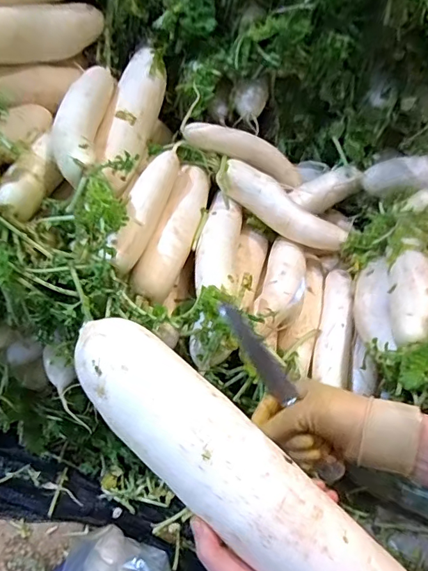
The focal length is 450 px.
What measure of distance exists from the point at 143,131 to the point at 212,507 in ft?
2.070

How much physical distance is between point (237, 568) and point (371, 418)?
16.9 centimetres

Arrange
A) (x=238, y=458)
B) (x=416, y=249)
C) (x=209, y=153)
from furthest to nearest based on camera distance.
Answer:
(x=209, y=153), (x=416, y=249), (x=238, y=458)

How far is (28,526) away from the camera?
817 millimetres

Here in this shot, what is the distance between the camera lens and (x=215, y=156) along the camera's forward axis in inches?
32.83

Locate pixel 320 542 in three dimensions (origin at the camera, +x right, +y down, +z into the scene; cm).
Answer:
(7.4, 17.6, 29.7)

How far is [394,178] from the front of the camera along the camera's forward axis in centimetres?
86.1

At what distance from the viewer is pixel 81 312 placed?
2.001 feet

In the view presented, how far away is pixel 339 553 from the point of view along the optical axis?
0.977 ft

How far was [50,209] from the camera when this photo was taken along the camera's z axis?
2.182 feet

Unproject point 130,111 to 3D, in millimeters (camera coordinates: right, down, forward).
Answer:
(-138, -278, 767)

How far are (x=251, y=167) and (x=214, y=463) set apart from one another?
617mm

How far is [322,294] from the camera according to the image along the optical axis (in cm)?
83.6

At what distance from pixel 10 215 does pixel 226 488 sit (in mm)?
500

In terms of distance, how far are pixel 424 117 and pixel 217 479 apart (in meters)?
0.816

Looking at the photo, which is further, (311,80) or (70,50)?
(311,80)

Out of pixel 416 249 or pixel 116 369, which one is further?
pixel 416 249

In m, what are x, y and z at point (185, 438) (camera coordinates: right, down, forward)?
(-0.020, 0.108, 0.308)

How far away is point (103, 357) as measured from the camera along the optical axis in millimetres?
328

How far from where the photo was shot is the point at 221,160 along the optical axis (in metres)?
0.838

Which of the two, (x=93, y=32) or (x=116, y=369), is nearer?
(x=116, y=369)

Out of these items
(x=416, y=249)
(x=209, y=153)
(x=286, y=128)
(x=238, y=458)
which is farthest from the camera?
(x=286, y=128)

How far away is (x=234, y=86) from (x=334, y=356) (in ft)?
1.720
